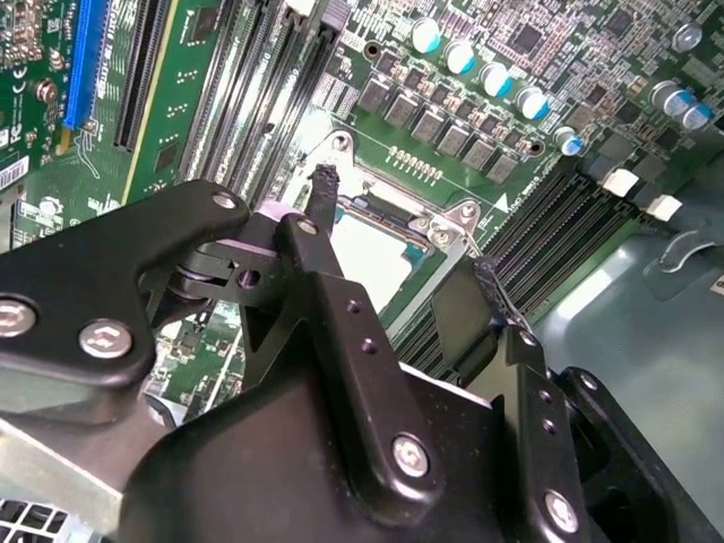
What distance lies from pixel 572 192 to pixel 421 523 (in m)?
0.14

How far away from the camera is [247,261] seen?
10.2cm

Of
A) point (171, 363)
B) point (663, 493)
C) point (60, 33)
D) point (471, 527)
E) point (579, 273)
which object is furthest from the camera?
point (171, 363)

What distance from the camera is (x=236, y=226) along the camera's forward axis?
0.334 ft

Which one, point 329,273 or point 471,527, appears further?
point 329,273

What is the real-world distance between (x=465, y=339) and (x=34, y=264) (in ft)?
0.34

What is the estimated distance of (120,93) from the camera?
15.5cm

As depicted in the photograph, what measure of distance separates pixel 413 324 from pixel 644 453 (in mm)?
122

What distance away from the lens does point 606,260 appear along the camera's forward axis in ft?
0.61

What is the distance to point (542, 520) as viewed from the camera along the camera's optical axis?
0.206 ft

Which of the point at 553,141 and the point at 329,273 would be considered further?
the point at 553,141

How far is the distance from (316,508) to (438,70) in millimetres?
133

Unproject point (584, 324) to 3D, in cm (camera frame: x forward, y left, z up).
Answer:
(18.9, -9.5, -2.3)

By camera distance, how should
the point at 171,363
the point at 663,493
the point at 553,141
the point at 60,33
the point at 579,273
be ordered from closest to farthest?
1. the point at 663,493
2. the point at 60,33
3. the point at 553,141
4. the point at 579,273
5. the point at 171,363

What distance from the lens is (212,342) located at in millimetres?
229

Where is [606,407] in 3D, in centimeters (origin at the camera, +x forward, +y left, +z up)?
(10.7, -5.9, -3.3)

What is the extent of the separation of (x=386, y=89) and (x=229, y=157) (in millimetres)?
63

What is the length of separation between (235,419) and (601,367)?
0.16 metres

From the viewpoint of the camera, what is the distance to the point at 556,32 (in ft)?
0.45

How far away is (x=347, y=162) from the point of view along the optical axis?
16.3 cm

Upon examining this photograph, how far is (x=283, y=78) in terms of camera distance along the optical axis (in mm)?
147

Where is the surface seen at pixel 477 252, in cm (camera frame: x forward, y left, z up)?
(18.7, -4.9, 0.7)

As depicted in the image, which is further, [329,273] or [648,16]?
[648,16]
